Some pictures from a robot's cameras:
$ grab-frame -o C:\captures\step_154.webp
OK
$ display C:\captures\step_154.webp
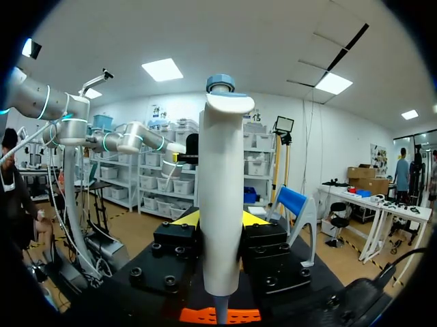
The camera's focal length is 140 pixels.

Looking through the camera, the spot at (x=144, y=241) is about 1.48m away.
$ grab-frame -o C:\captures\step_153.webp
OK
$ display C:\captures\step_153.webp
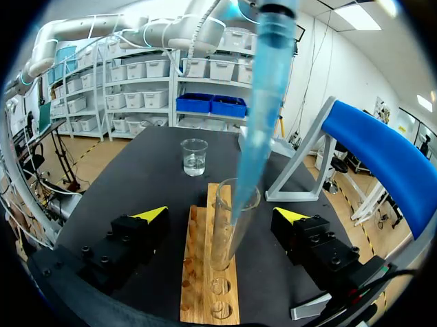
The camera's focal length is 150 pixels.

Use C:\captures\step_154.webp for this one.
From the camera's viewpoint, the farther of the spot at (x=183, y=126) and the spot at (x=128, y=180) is the spot at (x=128, y=180).
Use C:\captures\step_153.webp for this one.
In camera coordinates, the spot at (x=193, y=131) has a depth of 0.63m.
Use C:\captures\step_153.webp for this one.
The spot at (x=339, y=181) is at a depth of 1.71m.
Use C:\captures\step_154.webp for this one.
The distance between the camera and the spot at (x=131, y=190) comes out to 2.61m.
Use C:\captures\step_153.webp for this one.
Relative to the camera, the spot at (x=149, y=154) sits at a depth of 0.44m.
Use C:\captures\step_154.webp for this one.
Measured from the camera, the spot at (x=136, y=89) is 2.60m away.
